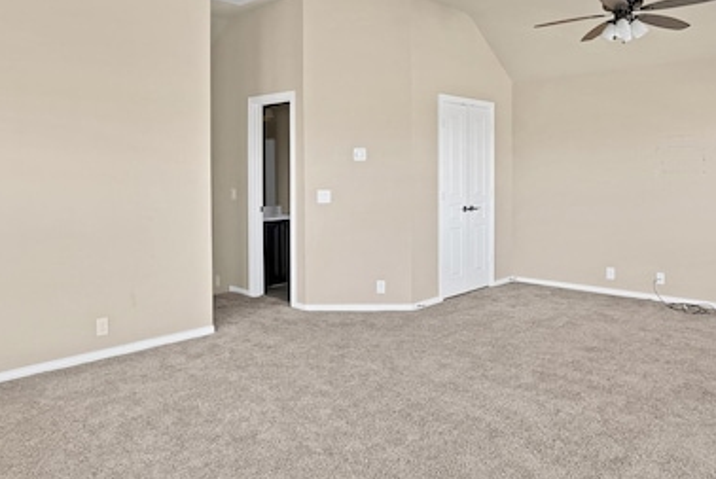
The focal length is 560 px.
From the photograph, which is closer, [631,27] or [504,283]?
[631,27]

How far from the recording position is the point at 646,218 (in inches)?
225

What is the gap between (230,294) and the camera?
6280 millimetres

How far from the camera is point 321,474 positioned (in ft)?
8.50

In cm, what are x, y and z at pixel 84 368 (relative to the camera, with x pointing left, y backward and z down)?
(184, -400, 85)

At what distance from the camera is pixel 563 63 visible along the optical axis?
19.3 feet

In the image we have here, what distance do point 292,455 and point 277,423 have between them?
37 cm

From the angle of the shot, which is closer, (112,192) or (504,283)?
(112,192)

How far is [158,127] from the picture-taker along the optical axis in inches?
170

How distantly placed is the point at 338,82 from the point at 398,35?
729 mm

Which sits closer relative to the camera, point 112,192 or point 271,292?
point 112,192

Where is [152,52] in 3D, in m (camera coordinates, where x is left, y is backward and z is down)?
(1.55, -4.23, -1.43)

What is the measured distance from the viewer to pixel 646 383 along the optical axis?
11.6 feet

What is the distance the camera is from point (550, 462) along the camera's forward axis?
8.62 feet

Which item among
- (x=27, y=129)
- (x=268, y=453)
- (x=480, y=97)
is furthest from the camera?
(x=480, y=97)

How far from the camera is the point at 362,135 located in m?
5.25

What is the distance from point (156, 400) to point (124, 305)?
1.09 meters

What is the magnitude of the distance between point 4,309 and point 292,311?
2.33m

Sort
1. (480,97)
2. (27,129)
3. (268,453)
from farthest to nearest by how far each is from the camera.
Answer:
(480,97) > (27,129) > (268,453)

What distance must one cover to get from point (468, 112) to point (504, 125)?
2.43 feet

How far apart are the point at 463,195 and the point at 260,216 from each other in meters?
2.17

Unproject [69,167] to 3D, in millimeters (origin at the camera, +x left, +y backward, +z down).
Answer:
(1978, -3934, -507)

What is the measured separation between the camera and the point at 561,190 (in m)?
6.28
